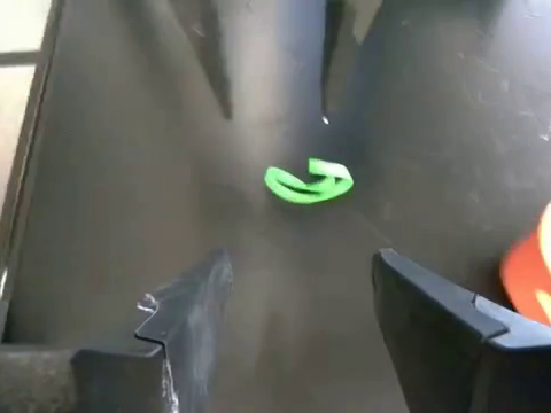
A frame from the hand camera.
What is the depth value of point column 505, row 106? Answer: approximately 0.258 meters
depth of point column 250, row 134 Answer: approximately 0.258 meters
Tell me the distance from the viewpoint to point column 444, row 364. Answer: approximately 0.070 meters
What's the depth of point column 280, row 100 in this frame? Answer: approximately 0.267 meters
Give me the depth of point column 427, row 316. Answer: approximately 0.075 meters
